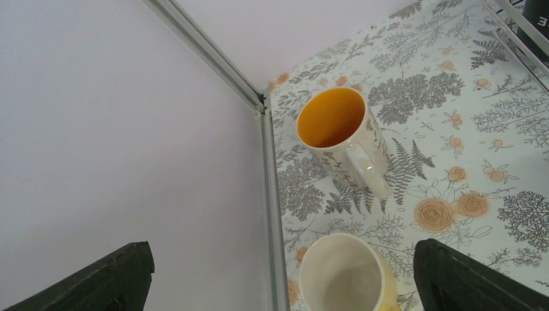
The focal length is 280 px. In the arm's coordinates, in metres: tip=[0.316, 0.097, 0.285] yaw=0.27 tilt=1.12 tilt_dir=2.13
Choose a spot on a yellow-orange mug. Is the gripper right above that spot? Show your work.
Yellow-orange mug: at (337, 129)
Spot straight below the gripper: below the picture
Error right in the picture: about -0.036 m
Error up in the picture: about 0.227 m
Picture right, in the arm's axes = (cos(yaw), sin(yaw)) = (cos(0.27), sin(0.27)) = (0.964, 0.267)
Picture up, in the arm's axes = (-sin(yaw), cos(yaw)) = (-0.267, 0.964)
Move = error right * picture right + error up * picture up = -0.036 * (0.964, 0.267) + 0.227 * (-0.267, 0.964) = (-0.095, 0.209) m
New position = tip + move = (0.316, 0.097) + (-0.095, 0.209) = (0.221, 0.306) m
Distance to move = sqrt((-0.095)^2 + 0.209^2) = 0.230 m
Lined up (within 0.02 m)? 0.230 >= 0.02, so no
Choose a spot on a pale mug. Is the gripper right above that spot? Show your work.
Pale mug: at (340, 275)
Spot straight below the gripper: below the picture
Error right in the picture: about -0.069 m
Error up in the picture: about 0.043 m
Picture right, in the arm's axes = (cos(yaw), sin(yaw)) = (cos(0.27), sin(0.27)) = (0.964, 0.267)
Picture up, in the arm's axes = (-sin(yaw), cos(yaw)) = (-0.267, 0.964)
Move = error right * picture right + error up * picture up = -0.069 * (0.964, 0.267) + 0.043 * (-0.267, 0.964) = (-0.078, 0.023) m
New position = tip + move = (0.316, 0.097) + (-0.078, 0.023) = (0.238, 0.120) m
Distance to move = sqrt((-0.078)^2 + 0.023^2) = 0.081 m
Lined up (within 0.02 m)? 0.081 >= 0.02, so no
